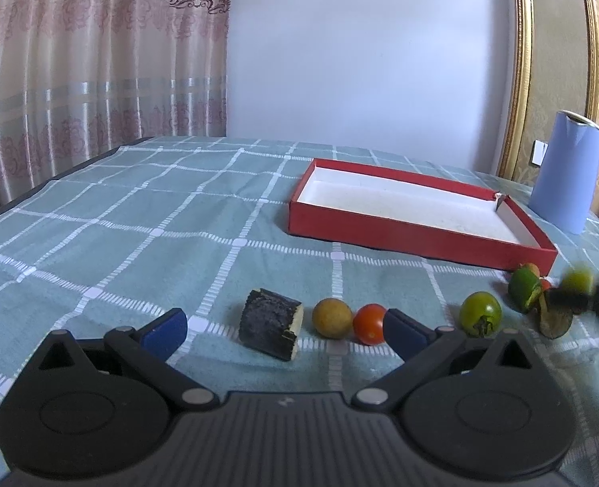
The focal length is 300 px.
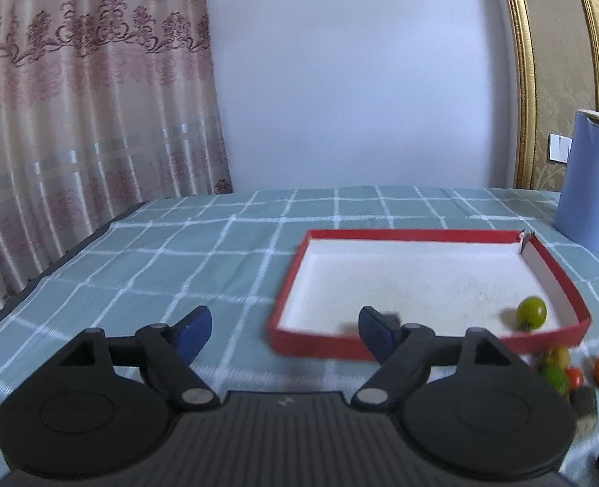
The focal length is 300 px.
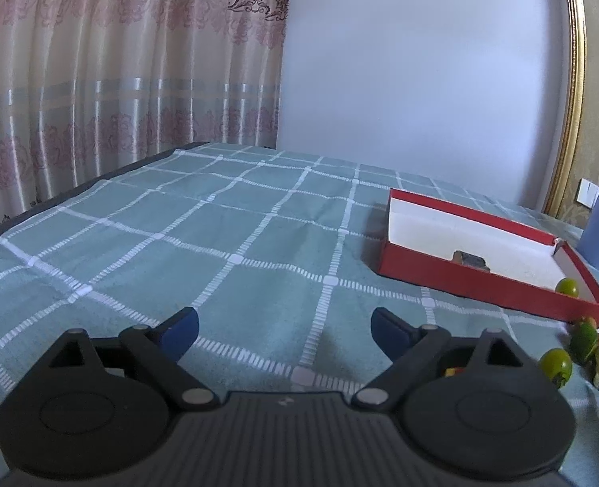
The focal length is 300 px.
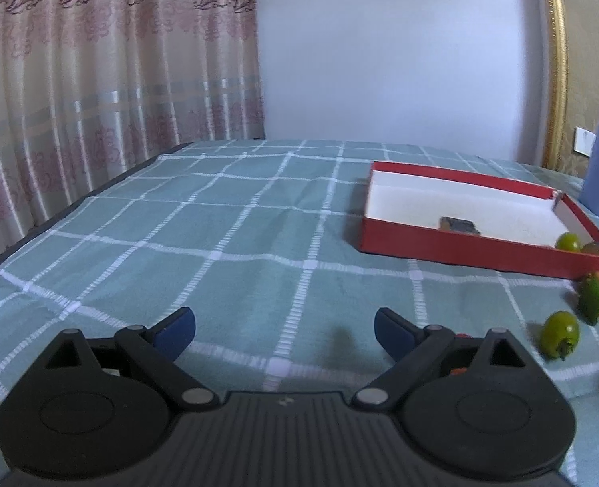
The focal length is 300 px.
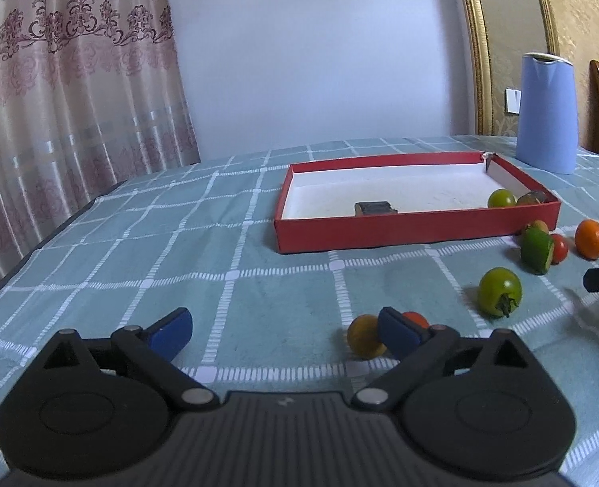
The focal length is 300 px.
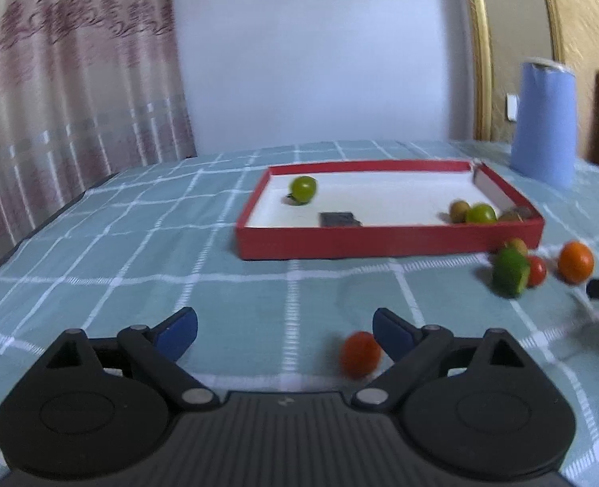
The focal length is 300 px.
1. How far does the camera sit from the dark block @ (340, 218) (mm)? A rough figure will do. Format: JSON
{"estimate_mm": 252}
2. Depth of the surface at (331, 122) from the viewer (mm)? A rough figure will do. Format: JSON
{"estimate_mm": 1085}
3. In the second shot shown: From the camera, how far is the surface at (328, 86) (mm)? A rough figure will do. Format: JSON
{"estimate_mm": 992}
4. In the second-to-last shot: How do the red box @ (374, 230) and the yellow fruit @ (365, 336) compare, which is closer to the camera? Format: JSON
{"estimate": "yellow fruit"}
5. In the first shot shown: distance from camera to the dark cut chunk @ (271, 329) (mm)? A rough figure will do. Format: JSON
{"estimate_mm": 150}
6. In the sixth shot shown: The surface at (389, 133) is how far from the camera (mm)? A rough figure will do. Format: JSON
{"estimate_mm": 1051}
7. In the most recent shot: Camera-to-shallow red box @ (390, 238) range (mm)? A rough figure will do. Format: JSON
{"estimate_mm": 243}
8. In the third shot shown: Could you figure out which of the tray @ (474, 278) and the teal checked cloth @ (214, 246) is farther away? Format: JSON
{"estimate": "teal checked cloth"}
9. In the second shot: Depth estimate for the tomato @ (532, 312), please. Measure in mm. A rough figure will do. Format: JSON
{"estimate_mm": 206}
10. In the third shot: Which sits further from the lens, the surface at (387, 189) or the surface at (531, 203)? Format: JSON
{"estimate": "surface at (531, 203)"}
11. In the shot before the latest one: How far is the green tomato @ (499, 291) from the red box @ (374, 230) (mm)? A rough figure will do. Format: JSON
{"estimate_mm": 120}
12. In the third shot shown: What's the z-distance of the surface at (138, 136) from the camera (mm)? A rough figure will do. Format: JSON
{"estimate_mm": 773}
